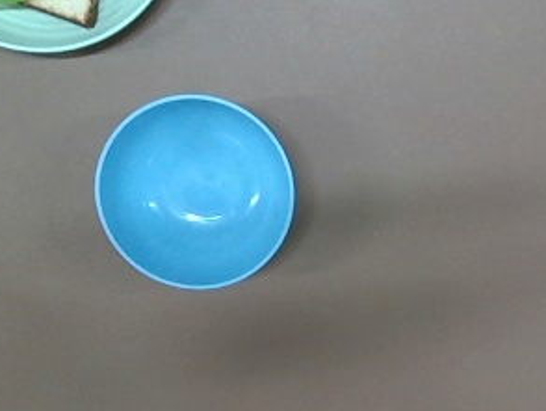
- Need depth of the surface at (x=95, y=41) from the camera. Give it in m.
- 0.516 m
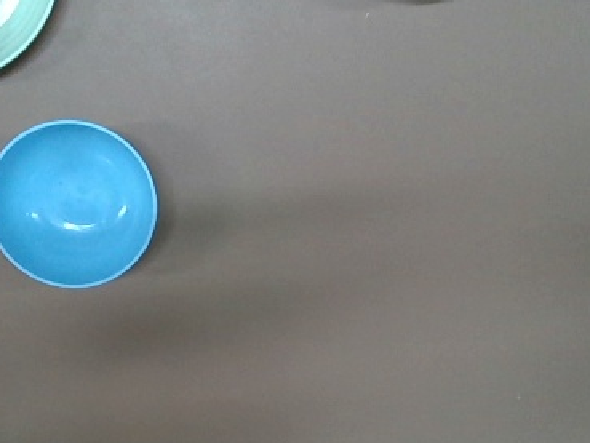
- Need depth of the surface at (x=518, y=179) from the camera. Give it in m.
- 0.592 m
